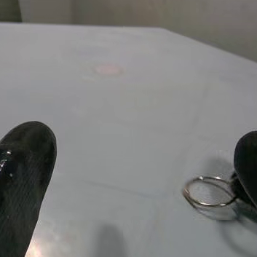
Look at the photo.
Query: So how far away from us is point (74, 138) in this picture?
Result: 28.7 cm.
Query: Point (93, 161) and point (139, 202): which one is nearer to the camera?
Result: Point (139, 202).
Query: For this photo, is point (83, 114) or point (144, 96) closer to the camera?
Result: Point (83, 114).
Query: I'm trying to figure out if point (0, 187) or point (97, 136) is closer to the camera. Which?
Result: Point (0, 187).
